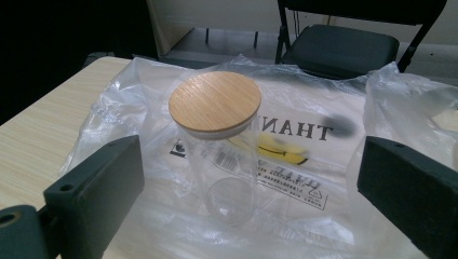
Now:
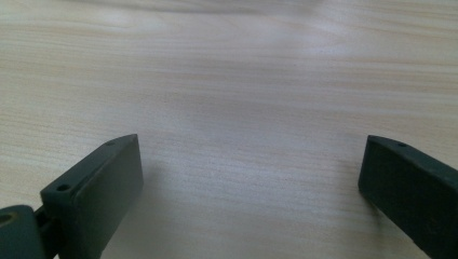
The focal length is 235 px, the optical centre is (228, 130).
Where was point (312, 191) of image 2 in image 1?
out of view
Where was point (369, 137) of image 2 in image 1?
on the gripper
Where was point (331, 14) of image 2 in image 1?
out of view
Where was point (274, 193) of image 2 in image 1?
out of view
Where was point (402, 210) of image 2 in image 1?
on the gripper
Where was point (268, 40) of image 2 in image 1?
out of view
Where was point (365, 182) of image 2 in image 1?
on the gripper
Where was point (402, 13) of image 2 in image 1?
out of view
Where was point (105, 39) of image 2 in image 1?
out of view
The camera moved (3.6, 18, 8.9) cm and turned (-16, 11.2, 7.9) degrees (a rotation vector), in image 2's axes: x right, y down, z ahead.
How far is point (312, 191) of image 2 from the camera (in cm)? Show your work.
In image 1: out of view, so can't triangulate
Depth ≈ 9.7 cm
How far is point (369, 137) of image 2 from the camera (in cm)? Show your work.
In image 1: it moves with the camera, so can't triangulate
Depth ≈ 8.2 cm
